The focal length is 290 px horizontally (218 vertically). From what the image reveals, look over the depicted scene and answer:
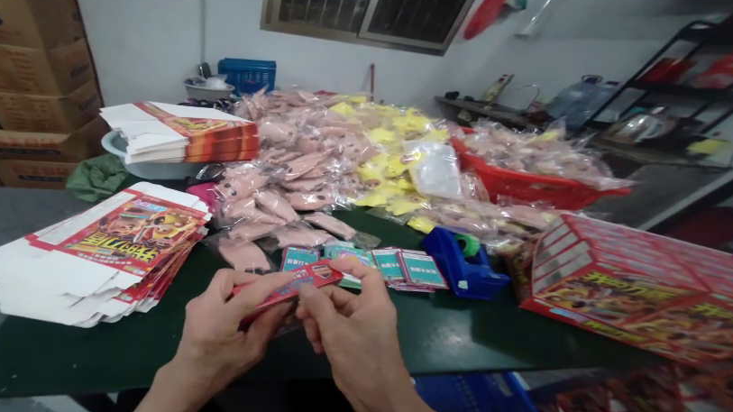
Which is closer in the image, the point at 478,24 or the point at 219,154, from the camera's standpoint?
the point at 219,154

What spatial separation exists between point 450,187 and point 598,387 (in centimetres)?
67.3

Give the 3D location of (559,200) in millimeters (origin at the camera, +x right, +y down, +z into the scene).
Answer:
(445, -23, 881)

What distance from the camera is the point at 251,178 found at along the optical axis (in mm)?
498

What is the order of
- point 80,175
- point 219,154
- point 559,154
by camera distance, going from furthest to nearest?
1. point 80,175
2. point 559,154
3. point 219,154

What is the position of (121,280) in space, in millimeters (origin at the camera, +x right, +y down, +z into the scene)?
(-236, 100, 229)

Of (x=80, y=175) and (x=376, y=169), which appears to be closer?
(x=376, y=169)

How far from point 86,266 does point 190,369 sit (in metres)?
0.174

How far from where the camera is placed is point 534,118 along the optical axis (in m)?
2.212

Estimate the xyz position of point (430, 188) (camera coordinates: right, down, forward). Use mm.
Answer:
(133, -55, 719)

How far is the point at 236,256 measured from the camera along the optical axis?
39.0 cm

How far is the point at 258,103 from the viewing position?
906 millimetres

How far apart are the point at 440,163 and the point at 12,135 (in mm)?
1923

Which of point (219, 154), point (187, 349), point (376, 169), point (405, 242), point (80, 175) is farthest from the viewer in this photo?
point (80, 175)

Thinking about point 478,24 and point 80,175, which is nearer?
point 80,175

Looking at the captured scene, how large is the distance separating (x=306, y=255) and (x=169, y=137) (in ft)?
1.216

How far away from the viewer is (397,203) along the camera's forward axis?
717mm

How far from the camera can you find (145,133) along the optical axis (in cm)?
43.3

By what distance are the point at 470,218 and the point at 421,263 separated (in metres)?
0.225

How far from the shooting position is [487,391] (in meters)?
1.015

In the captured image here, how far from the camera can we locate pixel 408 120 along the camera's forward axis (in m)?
0.993

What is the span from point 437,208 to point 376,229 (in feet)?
0.510

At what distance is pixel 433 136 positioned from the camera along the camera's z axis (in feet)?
3.002
